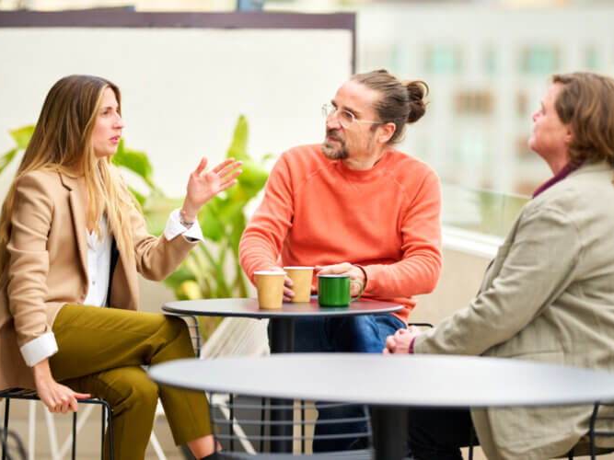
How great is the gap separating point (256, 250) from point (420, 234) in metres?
0.50

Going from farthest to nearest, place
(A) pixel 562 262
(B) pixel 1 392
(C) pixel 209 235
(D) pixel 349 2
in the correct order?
(D) pixel 349 2 > (C) pixel 209 235 > (B) pixel 1 392 > (A) pixel 562 262

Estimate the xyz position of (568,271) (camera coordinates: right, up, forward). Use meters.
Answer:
(0.55, -0.09, 3.39)

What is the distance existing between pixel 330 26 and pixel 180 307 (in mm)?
3805

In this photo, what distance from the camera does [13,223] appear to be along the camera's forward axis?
13.8 ft

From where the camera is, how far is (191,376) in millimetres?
2389

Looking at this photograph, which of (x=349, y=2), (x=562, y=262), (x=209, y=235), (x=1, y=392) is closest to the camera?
(x=562, y=262)

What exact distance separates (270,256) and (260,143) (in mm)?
2813

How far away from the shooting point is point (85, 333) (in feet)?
13.6

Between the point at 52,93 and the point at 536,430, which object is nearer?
the point at 536,430

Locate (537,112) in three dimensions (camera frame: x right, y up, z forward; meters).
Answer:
(0.56, 0.29, 3.92)

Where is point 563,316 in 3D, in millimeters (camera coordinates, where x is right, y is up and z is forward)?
(555, -188, 3457)

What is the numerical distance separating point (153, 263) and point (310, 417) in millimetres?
1912

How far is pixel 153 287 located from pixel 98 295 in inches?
112

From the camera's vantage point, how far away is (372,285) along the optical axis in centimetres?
458

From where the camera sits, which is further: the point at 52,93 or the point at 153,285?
the point at 153,285

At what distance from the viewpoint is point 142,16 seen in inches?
300

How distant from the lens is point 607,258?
3.40m

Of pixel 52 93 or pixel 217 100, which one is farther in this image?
pixel 217 100

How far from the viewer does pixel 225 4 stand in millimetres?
7707

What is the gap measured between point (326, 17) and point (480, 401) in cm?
554

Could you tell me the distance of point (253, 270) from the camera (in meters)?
4.71

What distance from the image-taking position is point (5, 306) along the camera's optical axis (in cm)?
413
